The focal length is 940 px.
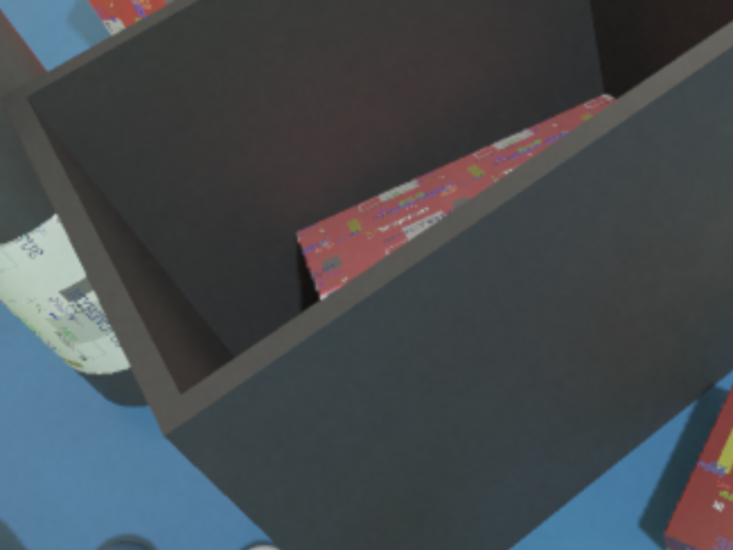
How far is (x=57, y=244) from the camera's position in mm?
466

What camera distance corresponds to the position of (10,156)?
42.7cm

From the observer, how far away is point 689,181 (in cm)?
33.9

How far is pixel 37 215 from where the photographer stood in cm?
45.1

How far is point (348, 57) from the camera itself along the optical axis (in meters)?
0.47

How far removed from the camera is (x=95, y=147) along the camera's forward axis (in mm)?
435
